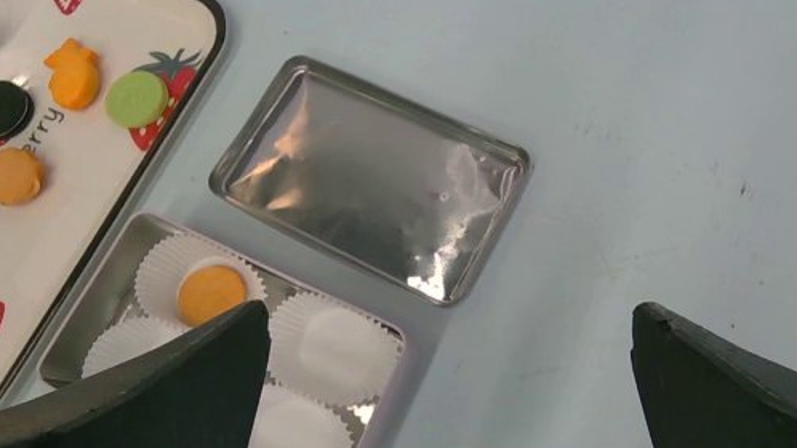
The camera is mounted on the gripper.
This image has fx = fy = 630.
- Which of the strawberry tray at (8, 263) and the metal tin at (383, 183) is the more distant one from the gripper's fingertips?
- The strawberry tray
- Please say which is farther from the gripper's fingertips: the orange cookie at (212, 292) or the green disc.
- The green disc
